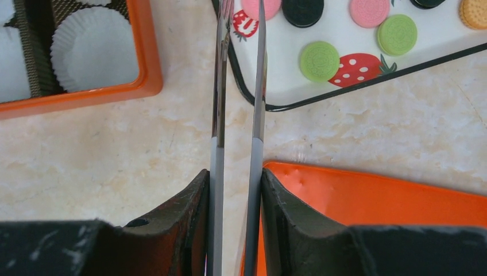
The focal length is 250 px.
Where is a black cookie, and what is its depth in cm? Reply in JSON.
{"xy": [301, 11], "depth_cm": 27.0}
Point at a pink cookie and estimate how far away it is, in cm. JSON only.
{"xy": [366, 17], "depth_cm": 27.8}
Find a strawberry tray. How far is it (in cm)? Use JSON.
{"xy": [448, 41], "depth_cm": 28.3}
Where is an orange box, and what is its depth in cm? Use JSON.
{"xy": [146, 86], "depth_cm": 23.8}
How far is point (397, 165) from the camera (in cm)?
29.4
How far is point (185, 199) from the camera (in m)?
0.095
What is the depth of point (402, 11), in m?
0.281
